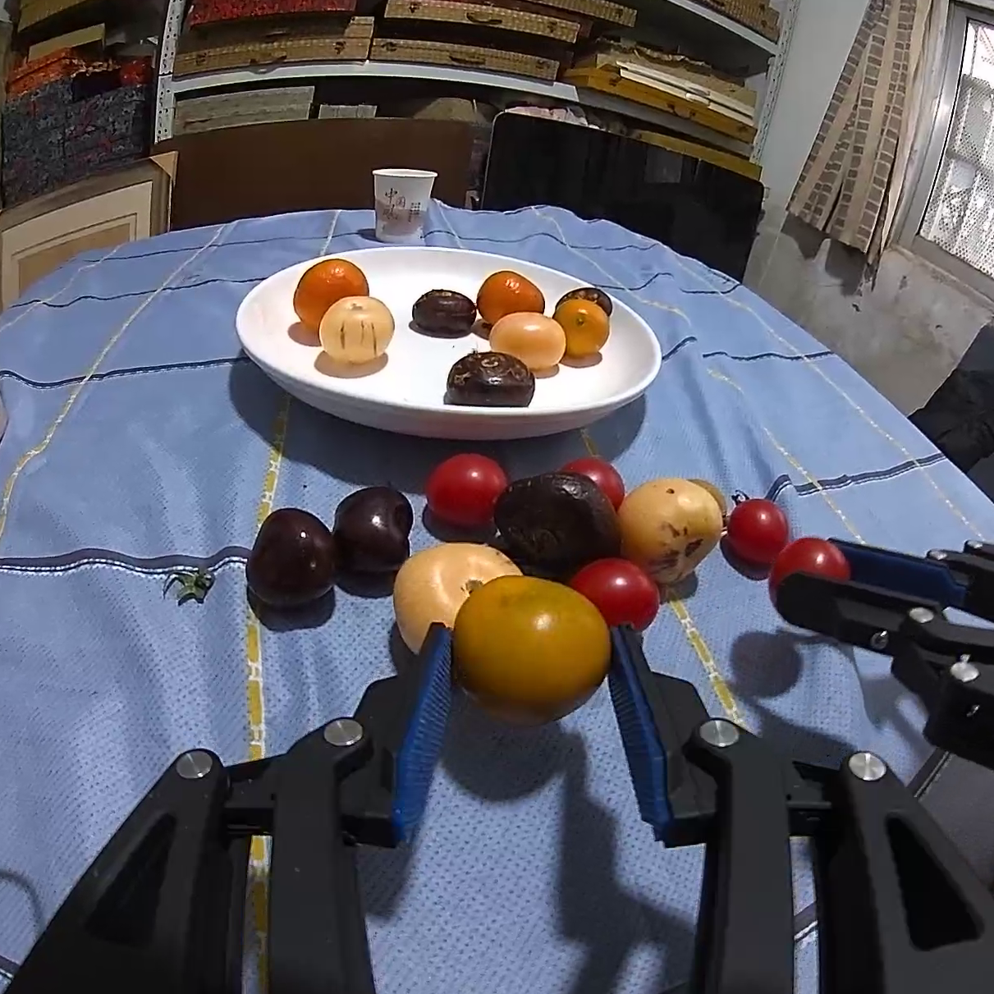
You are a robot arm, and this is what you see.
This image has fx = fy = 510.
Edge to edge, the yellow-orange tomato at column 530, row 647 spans four centimetres.
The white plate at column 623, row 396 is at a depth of twenty-three centimetres.
